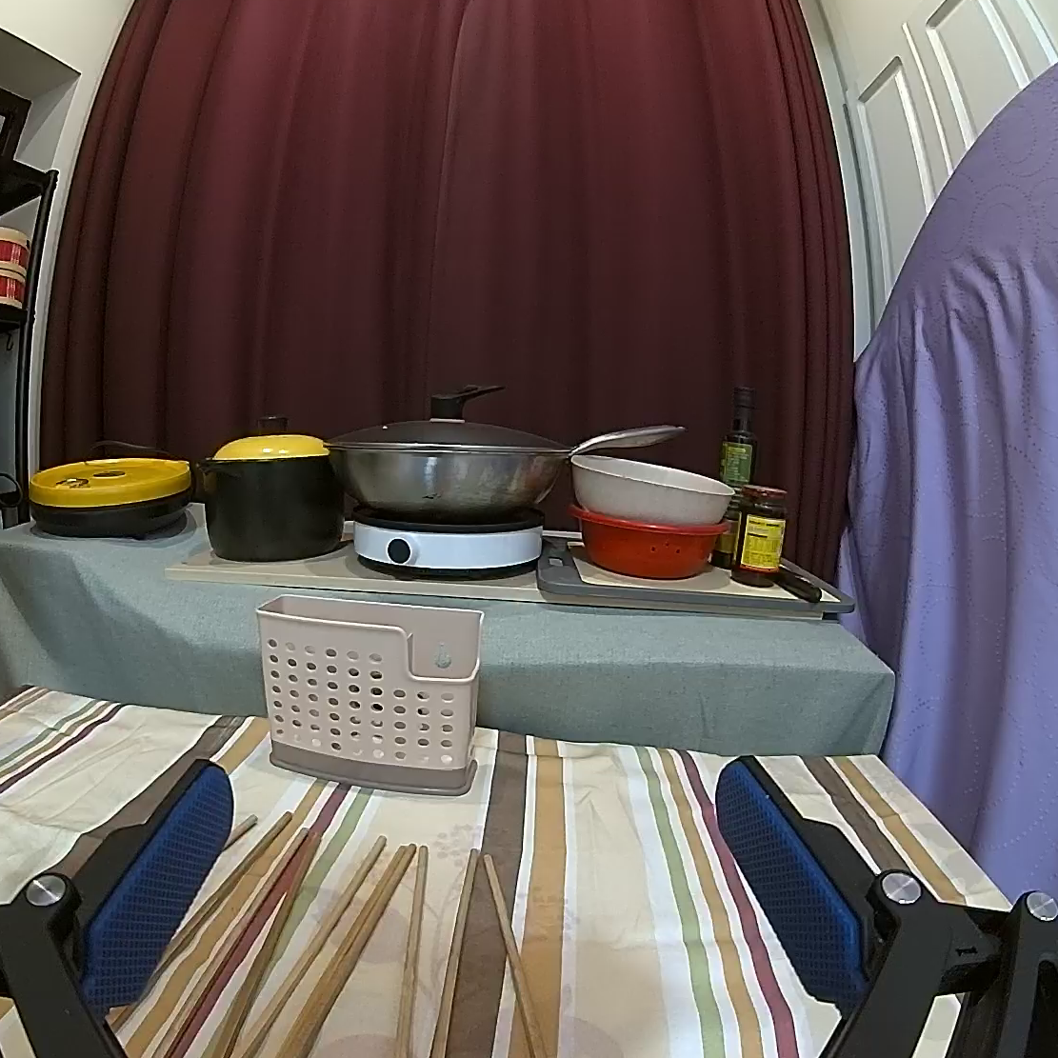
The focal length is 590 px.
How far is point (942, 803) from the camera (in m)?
0.50
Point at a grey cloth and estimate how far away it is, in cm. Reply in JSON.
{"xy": [44, 610], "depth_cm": 69.7}
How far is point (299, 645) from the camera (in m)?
0.46
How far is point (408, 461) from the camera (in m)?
0.64
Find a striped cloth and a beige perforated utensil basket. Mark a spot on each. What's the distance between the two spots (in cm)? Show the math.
Striped cloth: at (678, 1024), depth ≈ 24.1 cm
Beige perforated utensil basket: at (367, 684), depth ≈ 45.4 cm
Difference in the image plane ≈ 25.3 cm
Depth difference = 45.4 − 24.1 = 21.3 cm
Total distance = √(difference in the image plane² + depth difference²) = √(25.3² + 21.3²) = 33.1 cm
